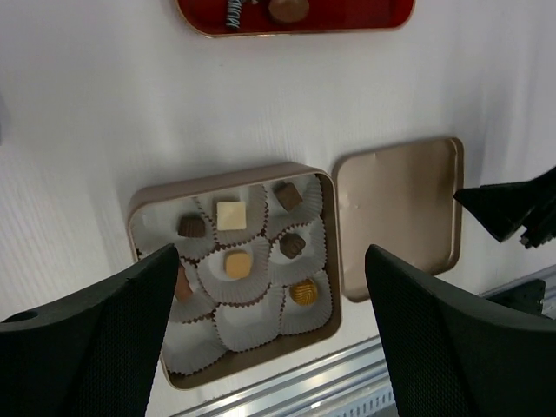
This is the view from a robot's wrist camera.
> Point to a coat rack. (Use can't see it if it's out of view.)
can't see it
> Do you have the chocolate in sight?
yes
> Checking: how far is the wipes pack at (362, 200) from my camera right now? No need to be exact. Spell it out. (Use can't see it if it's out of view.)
can't see it
